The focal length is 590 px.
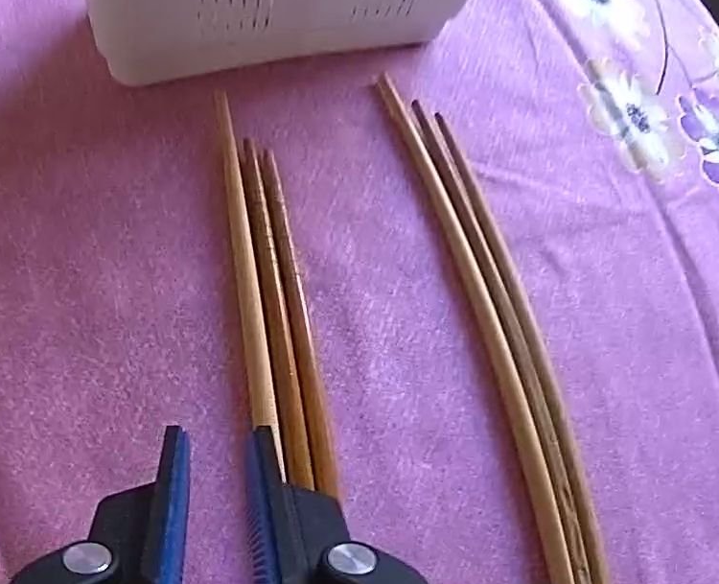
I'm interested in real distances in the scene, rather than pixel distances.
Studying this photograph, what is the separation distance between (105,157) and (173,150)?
0.022 meters

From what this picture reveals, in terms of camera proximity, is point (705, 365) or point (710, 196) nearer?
point (705, 365)

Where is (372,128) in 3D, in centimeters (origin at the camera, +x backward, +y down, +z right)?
(-20.1, -5.6, 0.6)

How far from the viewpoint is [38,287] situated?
0.502 feet

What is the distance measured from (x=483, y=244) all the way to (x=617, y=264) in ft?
0.209

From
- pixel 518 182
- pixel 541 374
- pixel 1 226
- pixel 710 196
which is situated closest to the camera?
pixel 1 226

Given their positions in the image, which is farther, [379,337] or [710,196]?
[710,196]

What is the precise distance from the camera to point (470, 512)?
170 millimetres

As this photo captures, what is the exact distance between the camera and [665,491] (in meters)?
0.193

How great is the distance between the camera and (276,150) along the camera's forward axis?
0.188 meters

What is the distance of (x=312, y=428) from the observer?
0.534 feet

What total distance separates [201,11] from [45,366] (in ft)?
0.373

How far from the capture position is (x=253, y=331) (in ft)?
0.539

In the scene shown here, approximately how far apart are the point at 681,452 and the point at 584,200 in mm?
104

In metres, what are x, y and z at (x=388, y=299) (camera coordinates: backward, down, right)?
(-0.182, 0.002, 0.009)

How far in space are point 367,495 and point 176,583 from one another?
3.54 inches

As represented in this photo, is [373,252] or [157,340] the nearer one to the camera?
[157,340]

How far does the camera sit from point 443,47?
22.5cm

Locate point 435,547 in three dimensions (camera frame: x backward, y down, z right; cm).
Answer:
(-16.3, 7.4, 2.6)

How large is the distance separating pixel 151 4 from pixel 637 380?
0.204 metres

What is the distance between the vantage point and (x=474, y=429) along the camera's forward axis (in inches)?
7.00

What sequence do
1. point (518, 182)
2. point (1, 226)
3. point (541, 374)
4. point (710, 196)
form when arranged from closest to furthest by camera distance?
point (1, 226), point (541, 374), point (518, 182), point (710, 196)

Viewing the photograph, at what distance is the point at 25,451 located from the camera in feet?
0.452
